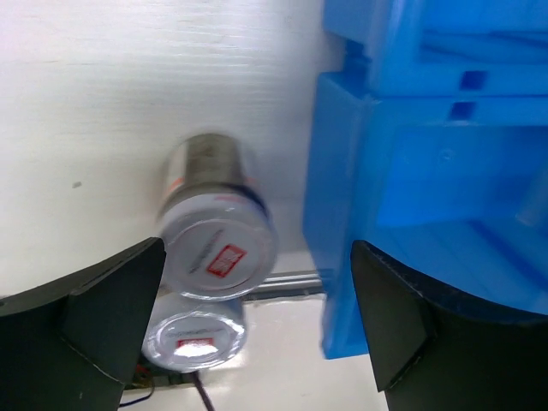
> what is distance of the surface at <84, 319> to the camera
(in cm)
8.8 centimetres
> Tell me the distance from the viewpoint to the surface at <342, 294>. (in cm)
16.9 centimetres
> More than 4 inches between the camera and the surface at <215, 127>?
yes
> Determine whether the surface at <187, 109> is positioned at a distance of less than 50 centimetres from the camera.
yes
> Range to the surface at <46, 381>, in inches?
2.9 inches
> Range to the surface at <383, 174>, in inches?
5.3 inches
